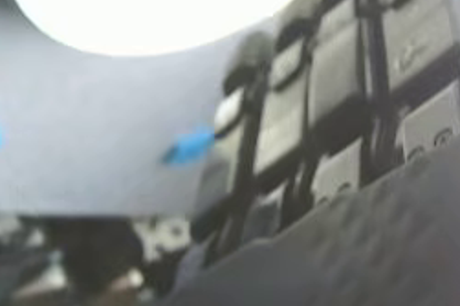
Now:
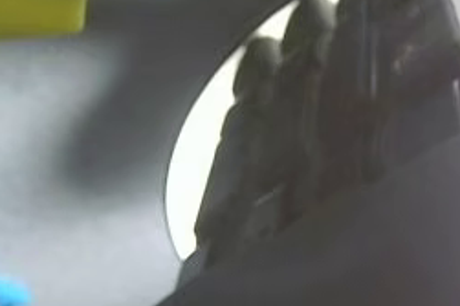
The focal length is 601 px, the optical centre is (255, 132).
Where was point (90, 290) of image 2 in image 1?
[69, 131]
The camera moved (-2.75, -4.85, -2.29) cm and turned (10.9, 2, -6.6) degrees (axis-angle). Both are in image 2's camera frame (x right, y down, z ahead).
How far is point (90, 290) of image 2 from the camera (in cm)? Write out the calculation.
Same point in image 1: (69, 131)
Lens distortion: small
With the camera's turn undone = (69, 131) rotated by (-10.9, -2, 6.6) degrees = (38, 224)
Parallax in y = 224 - 290 = -66 px
Pixels from centre = 224 - 132 = 92 px
Depth = (focal length · move down - pixels from centre · move ahead) / parallax = (601 · (-4.85) - 92 · (-2.29)) / (-66) = (-2914.85 - (-210.68)) / (-66) = -2704.17 / (-66) = 41.0 cm
